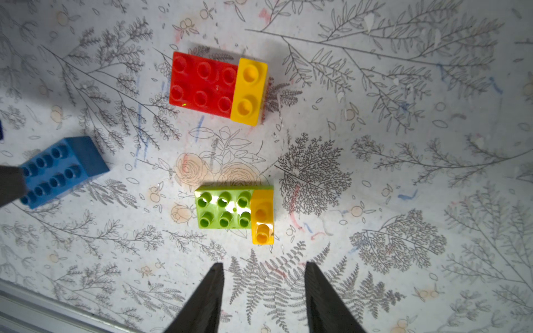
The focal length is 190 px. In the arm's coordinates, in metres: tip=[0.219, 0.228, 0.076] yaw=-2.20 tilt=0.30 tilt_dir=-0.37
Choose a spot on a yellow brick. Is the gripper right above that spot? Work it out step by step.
Yellow brick: pixel (262, 218)
Spot straight below the gripper: (268, 236)
Offset right in the picture ≈ -0.005 m
Offset up in the picture ≈ 0.011 m
Picture right, in the arm's axes = (cos(yaw), sin(yaw)) = (cos(-2.20), sin(-2.20)) = (-0.589, -0.808)
Picture up, in the arm's axes = (-sin(yaw), cos(yaw)) = (0.808, -0.589)
Move = offset right · picture right + offset up · picture up = -0.005 · (-0.589, -0.808) + 0.011 · (0.808, -0.589) = (0.012, -0.002) m
New position = tip + move = (0.219, 0.228) + (0.012, -0.002) = (0.231, 0.226) m
Length of the move = √(0.012² + (-0.002)²) = 0.012 m
Lined up (within 0.02 m)? 0.012 < 0.02, so yes
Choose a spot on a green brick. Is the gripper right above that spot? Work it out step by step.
Green brick: pixel (223, 210)
Spot straight below the gripper: (268, 236)
Offset right in the picture ≈ -0.037 m
Offset up in the picture ≈ 0.007 m
Picture right, in the arm's axes = (cos(yaw), sin(yaw)) = (cos(-2.20), sin(-2.20)) = (-0.589, -0.808)
Picture up, in the arm's axes = (-sin(yaw), cos(yaw)) = (0.808, -0.589)
Move = offset right · picture right + offset up · picture up = -0.037 · (-0.589, -0.808) + 0.007 · (0.808, -0.589) = (0.027, 0.026) m
New position = tip + move = (0.219, 0.228) + (0.027, 0.026) = (0.246, 0.254) m
Length of the move = √(0.027² + 0.026²) = 0.037 m
Lined up (within 0.02 m)? 0.037 ≥ 0.02, so no
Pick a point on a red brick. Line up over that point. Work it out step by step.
Red brick: pixel (202, 83)
Spot straight below the gripper: (268, 236)
Offset right in the picture ≈ -0.045 m
Offset up in the picture ≈ 0.094 m
Picture right, in the arm's axes = (cos(yaw), sin(yaw)) = (cos(-2.20), sin(-2.20)) = (-0.589, -0.808)
Picture up, in the arm's axes = (-sin(yaw), cos(yaw)) = (0.808, -0.589)
Move = offset right · picture right + offset up · picture up = -0.045 · (-0.589, -0.808) + 0.094 · (0.808, -0.589) = (0.102, -0.019) m
New position = tip + move = (0.219, 0.228) + (0.102, -0.019) = (0.321, 0.209) m
Length of the move = √(0.102² + (-0.019)²) = 0.104 m
Lined up to begin with (within 0.02 m)? 0.104 ≥ 0.02, so no
